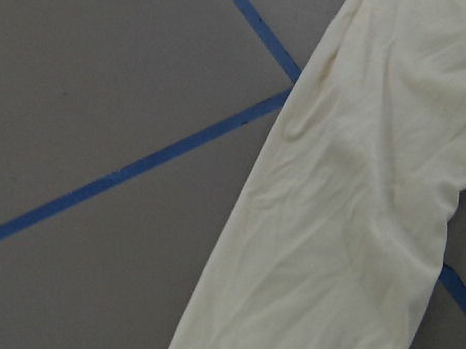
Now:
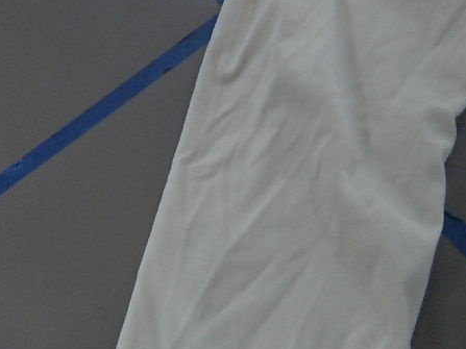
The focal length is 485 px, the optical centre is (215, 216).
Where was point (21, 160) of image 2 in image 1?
[122, 172]
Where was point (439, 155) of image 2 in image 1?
[444, 217]
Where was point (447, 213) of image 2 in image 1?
[445, 261]
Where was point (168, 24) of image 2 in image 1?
[250, 90]
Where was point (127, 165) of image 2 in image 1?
[205, 188]
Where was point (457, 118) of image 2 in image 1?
[461, 192]
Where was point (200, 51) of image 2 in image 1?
[272, 114]
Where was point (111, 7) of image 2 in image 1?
[207, 70]
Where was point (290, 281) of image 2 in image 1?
[320, 294]
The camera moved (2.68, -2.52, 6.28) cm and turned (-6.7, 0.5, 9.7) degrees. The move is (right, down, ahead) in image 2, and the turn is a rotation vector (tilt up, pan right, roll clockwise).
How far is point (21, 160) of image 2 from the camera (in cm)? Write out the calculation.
In image 1: (122, 172)
Lens distortion: small
With the camera's turn undone = (122, 172) rotated by (6.7, -0.5, -9.7) degrees = (105, 131)
Disparity in x = 105 − 21 = 84 px
Pixels from centre = 105 − 215 = -110 px
Depth = (focal length × move right − pixels from centre × move ahead) / disparity = (485 × 2.68 − (-110) × 6.28) / 84 = (1299.8 − (-690.8)) / 84 = 1990.6 / 84 = 23.7 cm
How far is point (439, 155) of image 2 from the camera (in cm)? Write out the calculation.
In image 1: (444, 217)
Lens distortion: small
With the camera's turn undone = (444, 217) rotated by (6.7, -0.5, -9.7) degrees = (433, 122)
Disparity in y = 122 − 155 = -33 px
Pixels from centre = 122 − 216 = -94 px
Depth = (focal length × move down − pixels from centre × move ahead) / disparity = (485 × (-2.52) − (-94) × 6.28) / (-33) = (-1222.2 − (-590.32)) / (-33) = -631.88 / (-33) = 19.1 cm
